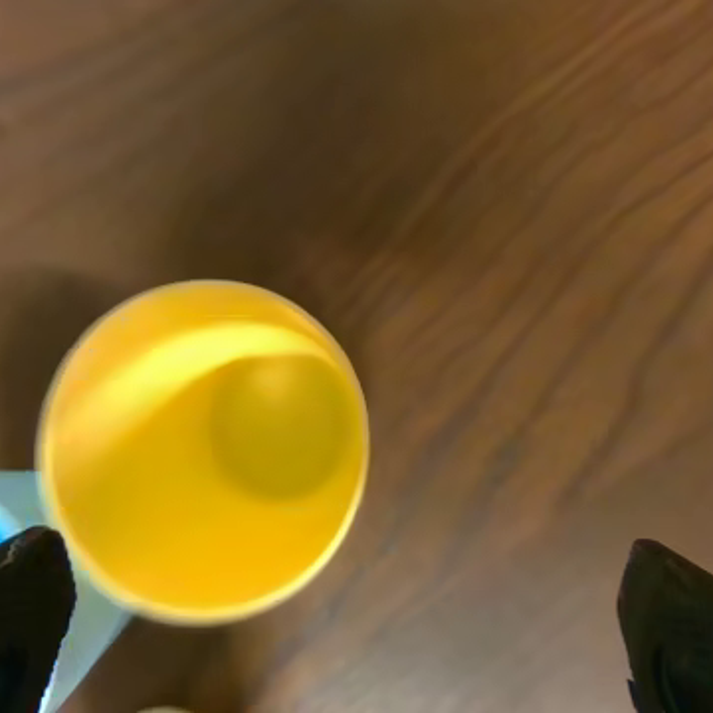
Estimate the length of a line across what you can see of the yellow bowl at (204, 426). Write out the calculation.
Physical size ≈ 7.7 cm
Opposite edges: (203, 282), (203, 622)
Size in the image = 622 - 282 = 340 px
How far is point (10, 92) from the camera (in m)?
0.250
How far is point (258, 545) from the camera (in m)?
0.179
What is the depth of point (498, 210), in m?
0.222
